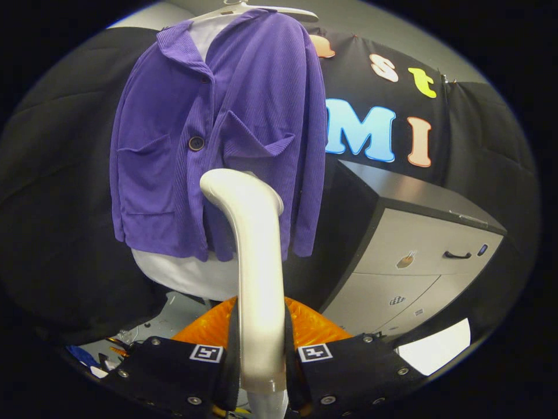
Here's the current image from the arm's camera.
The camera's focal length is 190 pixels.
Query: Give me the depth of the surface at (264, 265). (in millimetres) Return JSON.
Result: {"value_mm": 122}
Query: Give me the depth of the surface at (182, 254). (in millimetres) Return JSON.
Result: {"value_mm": 277}
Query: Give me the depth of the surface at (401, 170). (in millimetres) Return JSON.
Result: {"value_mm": 760}
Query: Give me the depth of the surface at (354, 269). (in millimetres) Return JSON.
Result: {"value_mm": 302}
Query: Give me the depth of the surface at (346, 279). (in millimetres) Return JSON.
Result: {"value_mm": 319}
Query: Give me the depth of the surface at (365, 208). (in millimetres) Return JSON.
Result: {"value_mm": 273}
